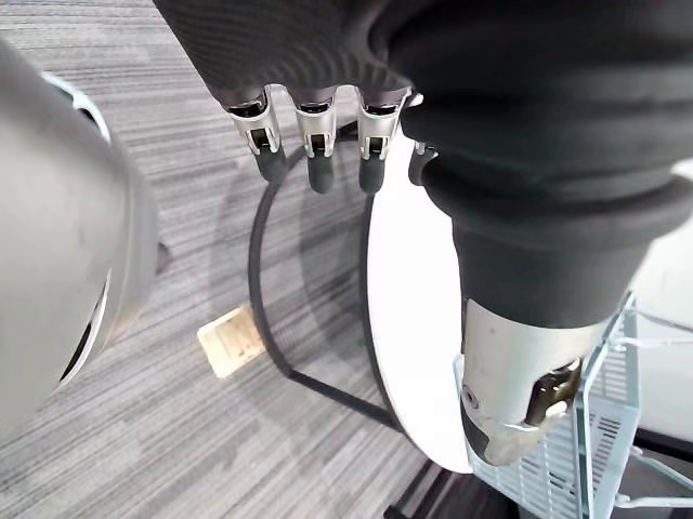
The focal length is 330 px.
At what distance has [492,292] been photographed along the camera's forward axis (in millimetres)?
74

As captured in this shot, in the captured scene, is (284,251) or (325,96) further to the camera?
(284,251)

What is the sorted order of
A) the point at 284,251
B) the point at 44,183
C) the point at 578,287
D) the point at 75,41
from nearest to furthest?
1. the point at 578,287
2. the point at 44,183
3. the point at 75,41
4. the point at 284,251

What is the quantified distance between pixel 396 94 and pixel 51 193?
14.3 cm

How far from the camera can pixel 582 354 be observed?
7.7 centimetres

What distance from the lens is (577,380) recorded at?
3.21 inches

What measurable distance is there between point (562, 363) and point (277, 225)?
26.74 inches

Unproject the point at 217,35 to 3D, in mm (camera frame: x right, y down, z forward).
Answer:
(-32, -55, 76)

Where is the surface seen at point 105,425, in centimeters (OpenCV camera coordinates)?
(-40.0, 24.9, 52.5)

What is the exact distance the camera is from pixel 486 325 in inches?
3.18

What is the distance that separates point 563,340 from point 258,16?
96 millimetres

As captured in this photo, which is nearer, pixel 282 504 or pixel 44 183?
pixel 44 183

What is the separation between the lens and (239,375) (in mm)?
666

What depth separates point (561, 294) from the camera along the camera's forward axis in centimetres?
6.5

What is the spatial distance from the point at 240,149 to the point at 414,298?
461 millimetres

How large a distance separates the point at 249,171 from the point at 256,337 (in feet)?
1.125

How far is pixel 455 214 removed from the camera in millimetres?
70

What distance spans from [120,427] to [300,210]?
0.516m

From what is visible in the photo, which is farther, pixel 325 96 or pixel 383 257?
pixel 383 257

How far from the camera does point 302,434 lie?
766 mm

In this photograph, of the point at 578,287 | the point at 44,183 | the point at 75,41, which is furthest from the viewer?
the point at 75,41

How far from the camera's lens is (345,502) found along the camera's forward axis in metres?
0.853

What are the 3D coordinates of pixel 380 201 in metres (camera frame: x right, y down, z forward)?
(0.032, -0.086, 0.412)
